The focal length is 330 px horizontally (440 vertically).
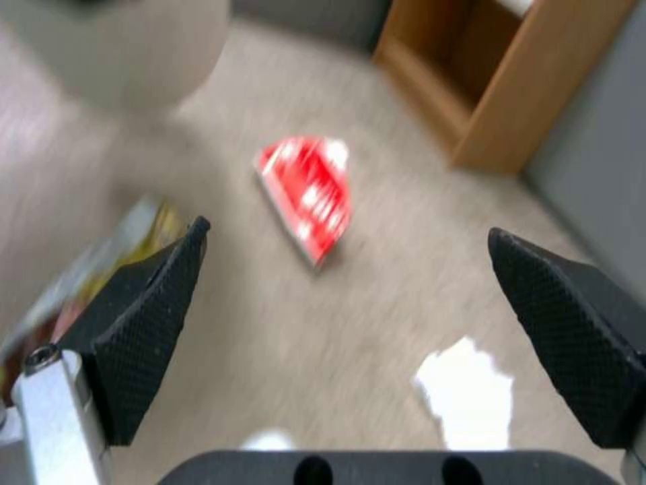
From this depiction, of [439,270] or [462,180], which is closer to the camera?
[439,270]

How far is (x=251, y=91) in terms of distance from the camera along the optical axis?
59.6 cm

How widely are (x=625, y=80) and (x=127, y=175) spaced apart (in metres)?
0.976

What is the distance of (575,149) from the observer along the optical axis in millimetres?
804

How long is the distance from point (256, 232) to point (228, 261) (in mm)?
51

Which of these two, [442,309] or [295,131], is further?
[295,131]

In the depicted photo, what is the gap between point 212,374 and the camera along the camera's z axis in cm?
26.8

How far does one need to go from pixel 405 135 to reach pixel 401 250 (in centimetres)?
34.6

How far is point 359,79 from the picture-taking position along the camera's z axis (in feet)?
2.819

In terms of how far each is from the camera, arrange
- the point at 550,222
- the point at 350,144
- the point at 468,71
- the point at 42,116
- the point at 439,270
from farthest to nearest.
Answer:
the point at 468,71
the point at 550,222
the point at 350,144
the point at 439,270
the point at 42,116

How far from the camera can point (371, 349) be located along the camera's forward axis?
346 millimetres

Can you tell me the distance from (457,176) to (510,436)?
47.8cm

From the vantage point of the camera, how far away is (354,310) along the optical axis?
37.0cm

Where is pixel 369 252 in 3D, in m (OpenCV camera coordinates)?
(0.061, 0.009, 0.443)

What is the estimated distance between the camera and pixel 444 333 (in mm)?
403

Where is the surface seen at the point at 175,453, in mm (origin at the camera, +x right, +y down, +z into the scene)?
(-103, 109, 226)

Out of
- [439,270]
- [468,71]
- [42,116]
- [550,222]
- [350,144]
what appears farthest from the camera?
[468,71]

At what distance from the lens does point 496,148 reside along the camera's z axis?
807 mm

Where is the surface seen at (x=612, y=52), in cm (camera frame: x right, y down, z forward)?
(65.4, -32.7, 73.3)

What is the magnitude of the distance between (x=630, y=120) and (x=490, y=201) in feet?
1.093

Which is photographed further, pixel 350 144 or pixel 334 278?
pixel 350 144

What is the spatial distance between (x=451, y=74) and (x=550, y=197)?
1.284 ft

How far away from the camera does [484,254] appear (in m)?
0.561
